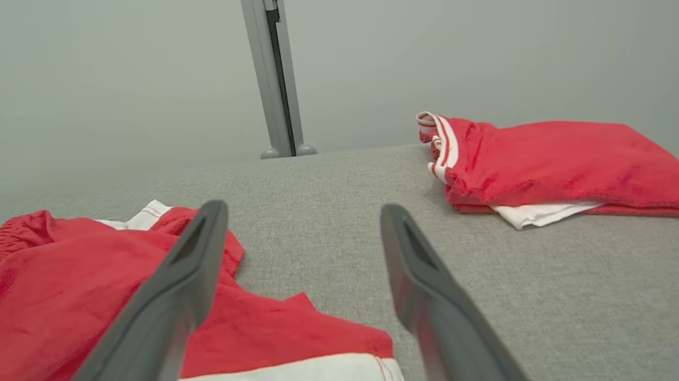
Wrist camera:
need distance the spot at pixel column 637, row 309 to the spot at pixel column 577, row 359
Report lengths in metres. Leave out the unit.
0.058
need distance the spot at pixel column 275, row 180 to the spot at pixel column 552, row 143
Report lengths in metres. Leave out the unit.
0.267
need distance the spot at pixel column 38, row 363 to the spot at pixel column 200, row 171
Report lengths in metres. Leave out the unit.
0.294
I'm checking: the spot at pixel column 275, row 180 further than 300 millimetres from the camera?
Yes.
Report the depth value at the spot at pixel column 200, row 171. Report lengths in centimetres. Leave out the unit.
45.0
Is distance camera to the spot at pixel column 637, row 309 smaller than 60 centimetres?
Yes.
